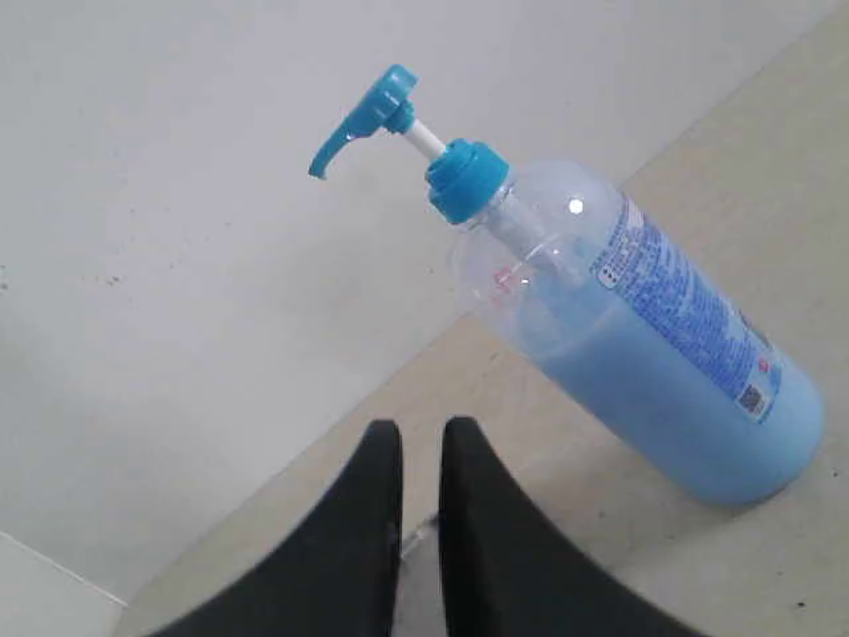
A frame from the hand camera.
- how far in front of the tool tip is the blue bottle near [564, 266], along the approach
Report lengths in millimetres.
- Approx. 146 millimetres.
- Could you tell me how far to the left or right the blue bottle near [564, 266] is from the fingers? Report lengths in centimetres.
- Best guess: 5.9 centimetres to the right.
